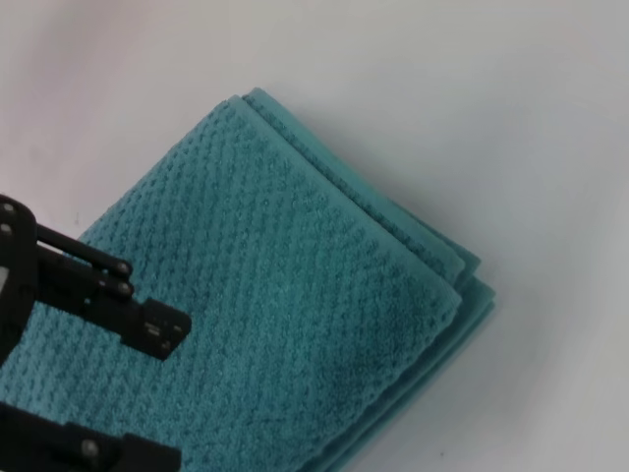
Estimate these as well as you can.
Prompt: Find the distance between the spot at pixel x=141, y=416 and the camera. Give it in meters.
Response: 0.277 meters.

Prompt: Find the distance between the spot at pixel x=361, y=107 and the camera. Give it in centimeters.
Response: 30.0 centimeters.

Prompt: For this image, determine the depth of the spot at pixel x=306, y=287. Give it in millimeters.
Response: 272 millimeters.

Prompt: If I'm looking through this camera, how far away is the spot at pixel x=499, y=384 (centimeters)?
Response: 27.0 centimeters.

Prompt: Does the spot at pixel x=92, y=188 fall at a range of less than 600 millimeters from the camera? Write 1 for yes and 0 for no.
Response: 1

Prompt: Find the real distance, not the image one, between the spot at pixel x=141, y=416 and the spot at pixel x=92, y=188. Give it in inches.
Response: 4.7 inches.

